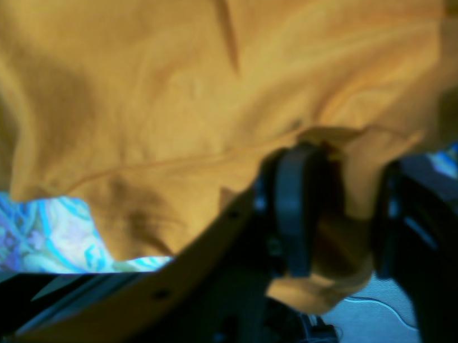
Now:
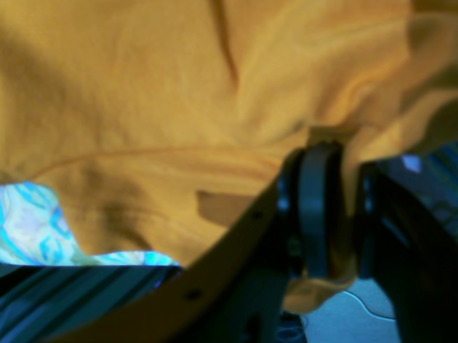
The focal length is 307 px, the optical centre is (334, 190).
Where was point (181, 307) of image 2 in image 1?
on the gripper
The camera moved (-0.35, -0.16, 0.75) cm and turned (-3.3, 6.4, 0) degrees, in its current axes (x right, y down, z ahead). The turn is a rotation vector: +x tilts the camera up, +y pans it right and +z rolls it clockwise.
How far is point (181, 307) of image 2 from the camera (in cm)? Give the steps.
Same point in image 1: it moves with the camera, so can't triangulate
Estimated depth ≈ 5.5 cm
